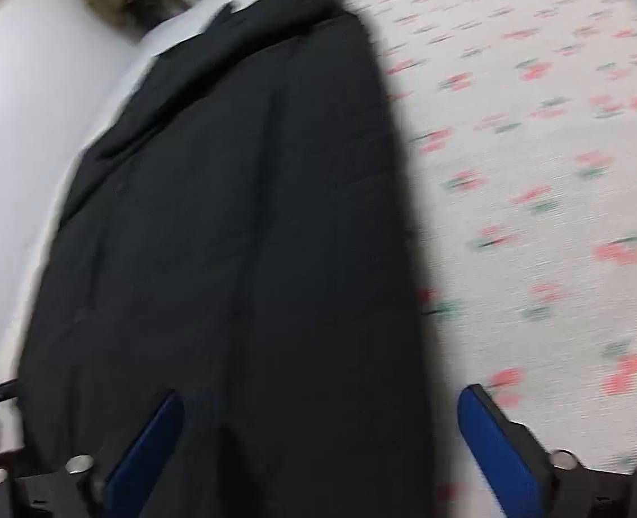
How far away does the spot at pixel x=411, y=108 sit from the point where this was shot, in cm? Approx. 17.4 cm.
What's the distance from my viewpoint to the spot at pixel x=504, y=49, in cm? Approx. 16.2 cm.
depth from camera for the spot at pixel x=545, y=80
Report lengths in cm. Approx. 13.7 cm.
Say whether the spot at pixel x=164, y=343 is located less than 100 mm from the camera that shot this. Nope.
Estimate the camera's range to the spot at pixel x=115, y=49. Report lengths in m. Approx. 1.775 m.
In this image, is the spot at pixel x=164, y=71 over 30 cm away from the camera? Yep.
